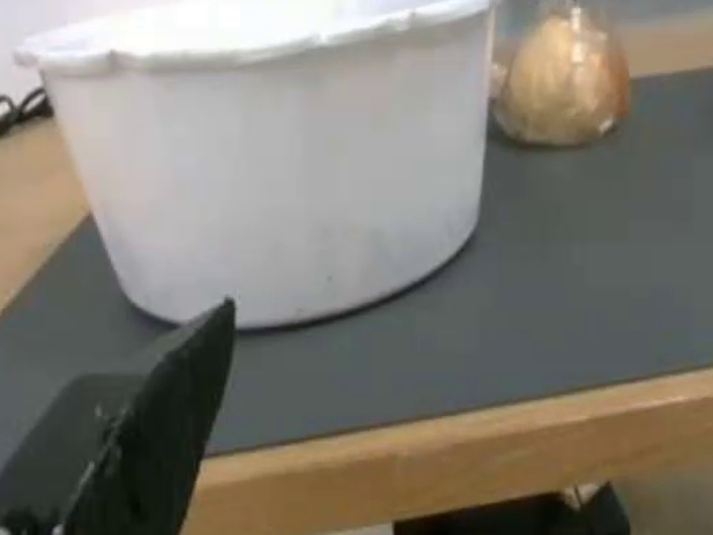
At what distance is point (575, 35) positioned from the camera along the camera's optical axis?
455 mm

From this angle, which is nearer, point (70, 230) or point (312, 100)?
point (312, 100)

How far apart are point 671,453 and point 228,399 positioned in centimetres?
17.7

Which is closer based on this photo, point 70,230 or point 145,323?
point 145,323

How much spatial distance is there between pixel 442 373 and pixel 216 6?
0.278 metres

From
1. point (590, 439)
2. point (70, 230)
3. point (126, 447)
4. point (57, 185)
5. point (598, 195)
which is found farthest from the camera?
point (57, 185)

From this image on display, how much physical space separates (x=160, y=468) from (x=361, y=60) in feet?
0.589

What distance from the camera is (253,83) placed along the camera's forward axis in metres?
0.256

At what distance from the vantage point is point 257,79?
0.255 metres

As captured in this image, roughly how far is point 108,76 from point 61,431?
0.633 feet

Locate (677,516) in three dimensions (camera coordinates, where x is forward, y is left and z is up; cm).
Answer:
(124.7, -65.4, -37.9)

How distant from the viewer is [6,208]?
535 mm

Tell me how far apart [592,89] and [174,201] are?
0.295m

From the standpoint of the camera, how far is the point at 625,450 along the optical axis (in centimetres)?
24.1

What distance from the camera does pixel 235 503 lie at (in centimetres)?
24.5

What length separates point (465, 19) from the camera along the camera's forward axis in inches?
11.14

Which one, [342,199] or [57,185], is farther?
[57,185]

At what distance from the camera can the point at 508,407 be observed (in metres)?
0.245

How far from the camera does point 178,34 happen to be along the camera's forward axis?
0.441 m

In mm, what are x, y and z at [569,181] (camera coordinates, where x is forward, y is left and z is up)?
(406, -134, 41)

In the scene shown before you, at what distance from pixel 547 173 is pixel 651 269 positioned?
131 mm

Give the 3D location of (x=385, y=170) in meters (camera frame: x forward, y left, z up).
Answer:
(0.285, -0.013, 0.031)

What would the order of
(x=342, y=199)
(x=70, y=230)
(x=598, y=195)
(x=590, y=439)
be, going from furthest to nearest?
(x=70, y=230) > (x=598, y=195) > (x=342, y=199) > (x=590, y=439)
